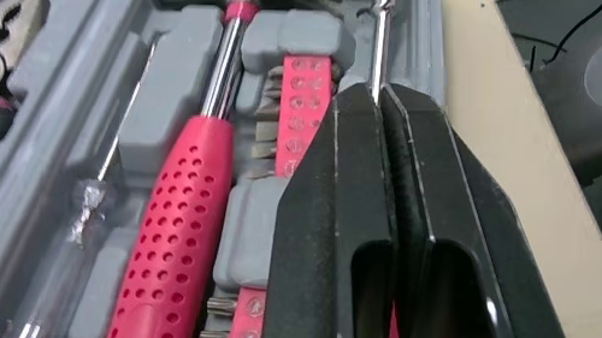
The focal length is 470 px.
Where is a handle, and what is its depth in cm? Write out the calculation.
Position in the image: (173, 254)
Edges: (130, 259), (207, 282)
Size in the image = √((207 − 130)² + (282 − 259)²) = 80 px
Physical size ≈ 2.1 cm
Depth = focal length × physical size / size in the image = 470 × 2.1 / 80 = 12.3 cm
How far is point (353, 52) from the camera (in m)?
0.176
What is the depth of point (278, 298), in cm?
5.4
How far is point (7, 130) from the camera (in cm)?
14.4
